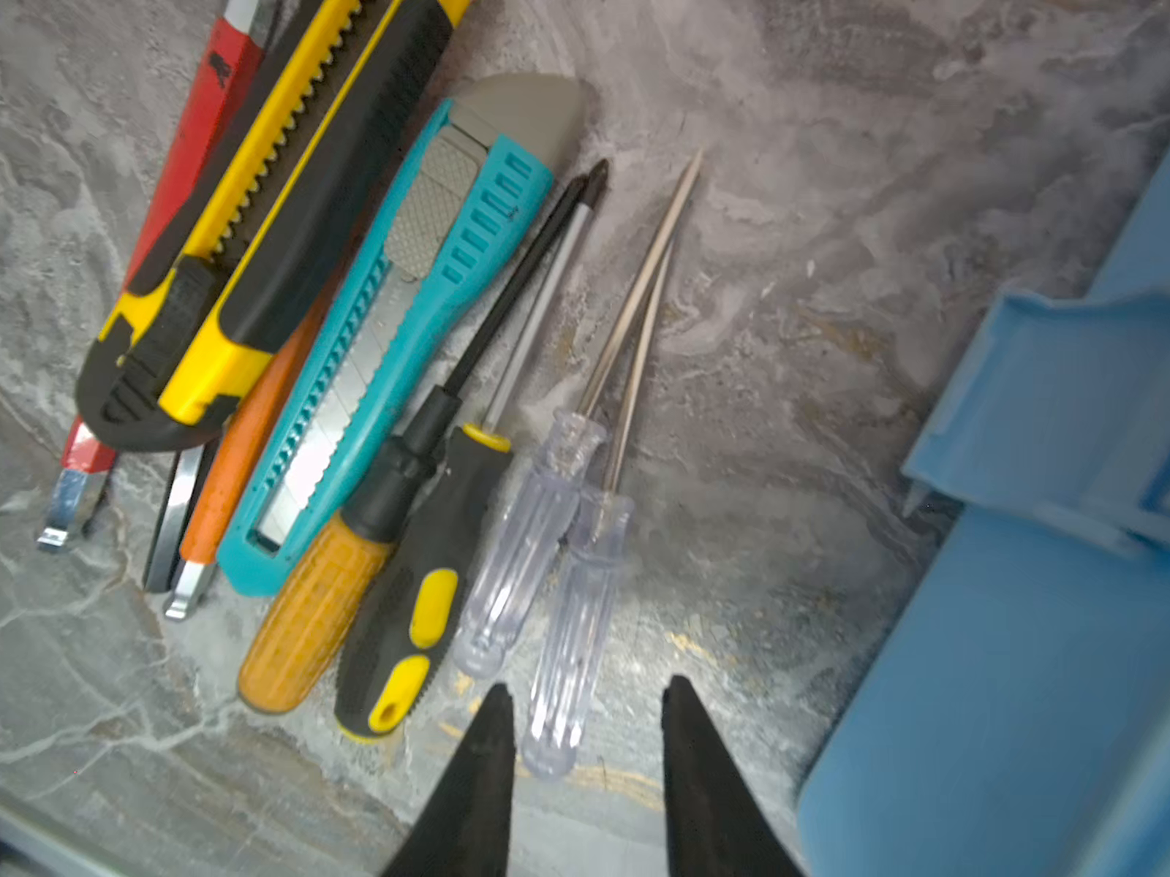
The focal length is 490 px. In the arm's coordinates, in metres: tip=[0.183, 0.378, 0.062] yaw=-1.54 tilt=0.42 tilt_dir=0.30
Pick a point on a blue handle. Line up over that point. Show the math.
Blue handle: pixel (502, 202)
Where the gripper would land: (592, 605)
Gap right in the image ≈ -0.022 m
Gap up in the image ≈ 0.103 m
Image right, in the arm's axes = (cos(yaw), sin(yaw)) = (cos(-1.54), sin(-1.54)) = (0.031, -1.000)
Image up, in the arm's axes = (-sin(yaw), cos(yaw)) = (1.000, 0.031)
Move = gap right × image right + gap up × image up = -0.022 × (0.031, -1.000) + 0.103 × (1.000, 0.031) = (0.102, 0.025) m
Goal = tip + move = (0.183, 0.378) + (0.102, 0.025) = (0.285, 0.403) m
Distance to move = √(0.102² + 0.025²) = 0.105 m
Already lined up (within 0.02 m)? 0.105 ≥ 0.02, so no
